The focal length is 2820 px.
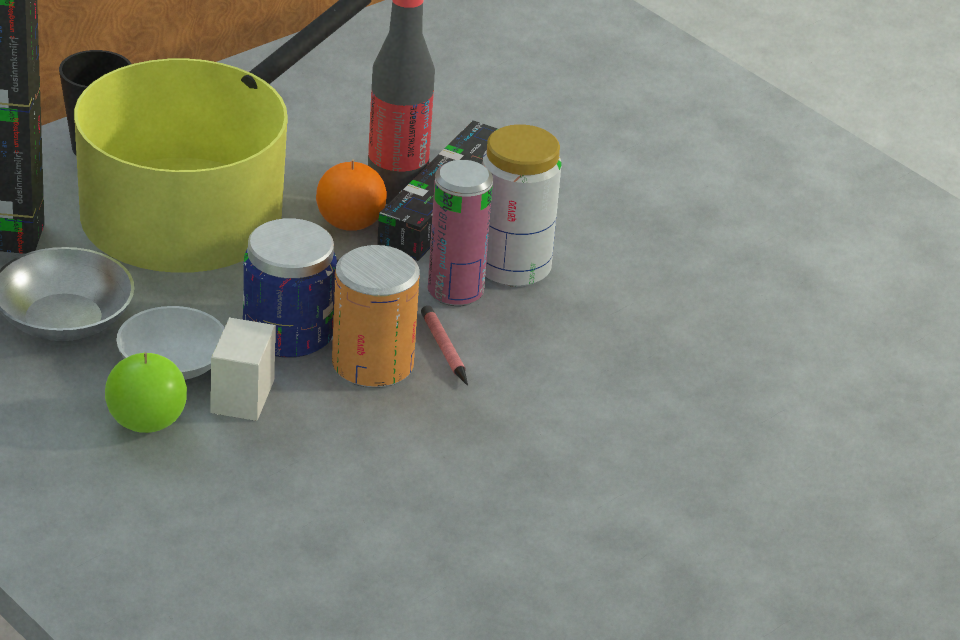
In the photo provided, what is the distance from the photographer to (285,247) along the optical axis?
2511 mm

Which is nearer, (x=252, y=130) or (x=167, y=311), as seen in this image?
(x=167, y=311)

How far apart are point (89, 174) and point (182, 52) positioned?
681 mm

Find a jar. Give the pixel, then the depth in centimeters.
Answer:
(291,284), 249.8 centimeters

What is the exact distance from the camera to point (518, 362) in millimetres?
2568

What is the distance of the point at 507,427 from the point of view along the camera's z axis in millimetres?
2490

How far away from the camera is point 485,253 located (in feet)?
8.568

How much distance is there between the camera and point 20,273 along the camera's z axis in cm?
258.9

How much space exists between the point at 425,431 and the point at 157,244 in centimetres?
33.8

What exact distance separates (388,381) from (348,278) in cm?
10.9

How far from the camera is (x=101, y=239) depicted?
8.723 feet

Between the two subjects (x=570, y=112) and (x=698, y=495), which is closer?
(x=698, y=495)

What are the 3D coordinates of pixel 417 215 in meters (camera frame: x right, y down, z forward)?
(-0.059, -0.099, 2.677)

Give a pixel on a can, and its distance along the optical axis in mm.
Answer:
(459,232), 2577 mm

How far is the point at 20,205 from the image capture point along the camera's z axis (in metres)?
2.622

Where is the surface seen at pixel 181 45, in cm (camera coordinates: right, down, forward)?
(-34.7, -31.9, 327.9)

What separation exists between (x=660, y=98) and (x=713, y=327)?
1.320 feet

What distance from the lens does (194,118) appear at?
109.09 inches

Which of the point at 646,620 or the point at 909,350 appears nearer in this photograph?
the point at 646,620
